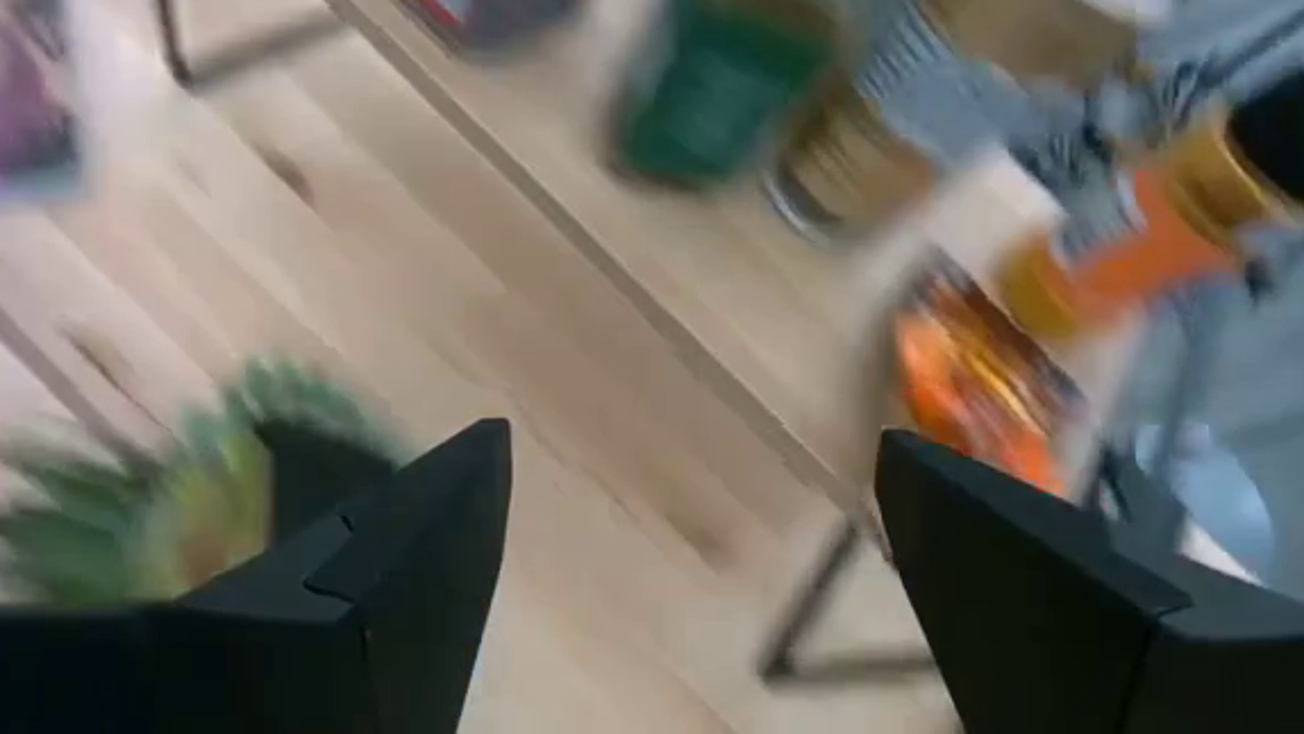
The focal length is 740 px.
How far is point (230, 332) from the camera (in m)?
0.320
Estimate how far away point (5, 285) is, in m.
0.296
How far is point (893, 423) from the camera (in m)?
0.239
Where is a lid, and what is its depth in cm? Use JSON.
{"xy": [1291, 130], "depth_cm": 20.4}
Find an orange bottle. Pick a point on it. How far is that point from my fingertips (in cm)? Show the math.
Where the fingertips would meet: pixel (702, 454), depth ≈ 10.9 cm
Orange bottle: pixel (1250, 176), depth ≈ 21.1 cm
Ahead = object depth - fingertip depth = 21.1 - 10.9 = 10.2 cm
Right of the fingertips ≈ 16.9 cm
Down from the fingertips ≈ -6.3 cm
Total distance = sqrt(ahead^2 + right^2 + down^2) = sqrt(10.2^2 + 16.9^2 + (-6.3)^2) = 20.7 cm
